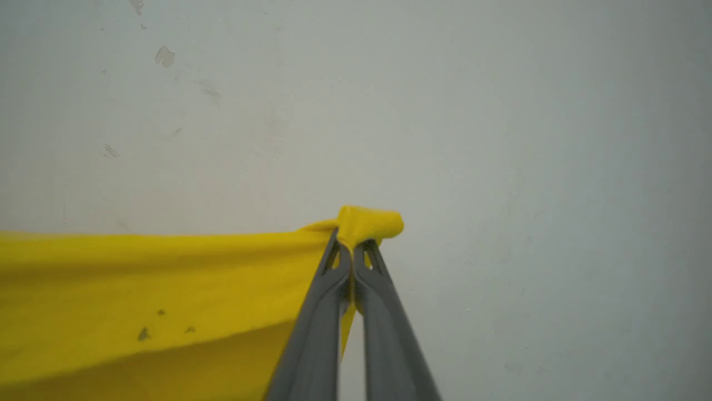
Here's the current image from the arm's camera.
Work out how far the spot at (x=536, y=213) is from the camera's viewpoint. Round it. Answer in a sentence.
The spot at (x=536, y=213) sits 31 cm from the camera.
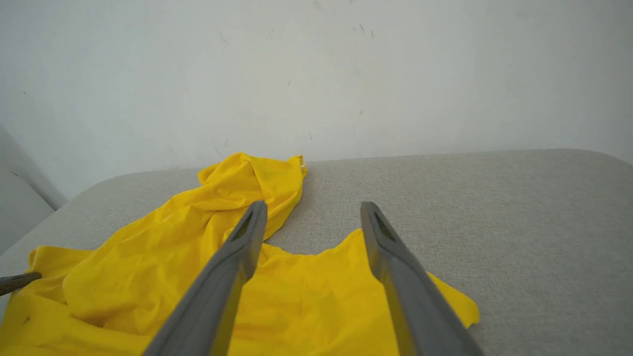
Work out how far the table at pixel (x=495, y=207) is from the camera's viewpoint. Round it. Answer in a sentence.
The table at pixel (x=495, y=207) sits 30 cm from the camera.
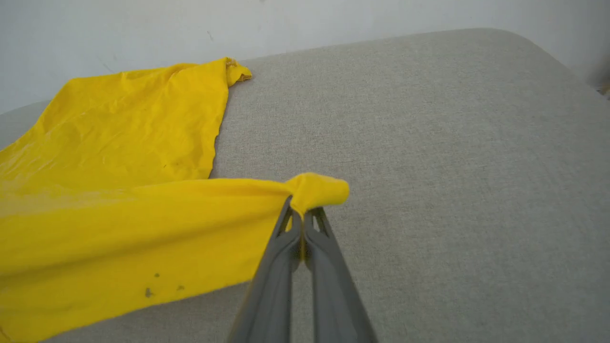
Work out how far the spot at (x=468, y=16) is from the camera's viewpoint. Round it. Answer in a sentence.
The spot at (x=468, y=16) sits 49 cm from the camera.
